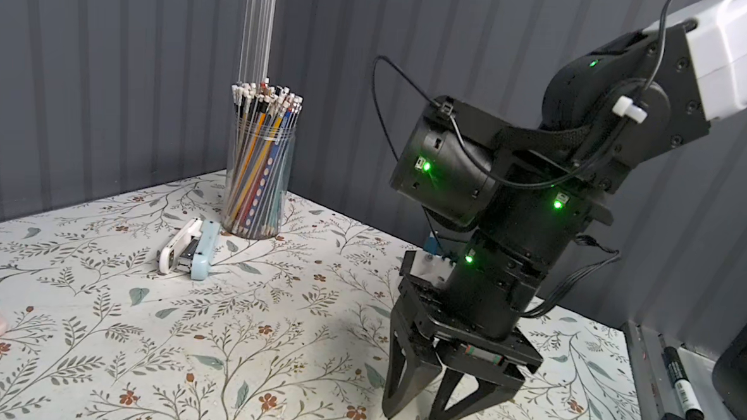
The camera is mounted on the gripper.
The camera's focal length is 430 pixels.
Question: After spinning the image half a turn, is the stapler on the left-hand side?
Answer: No.

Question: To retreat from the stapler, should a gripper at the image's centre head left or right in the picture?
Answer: Right.

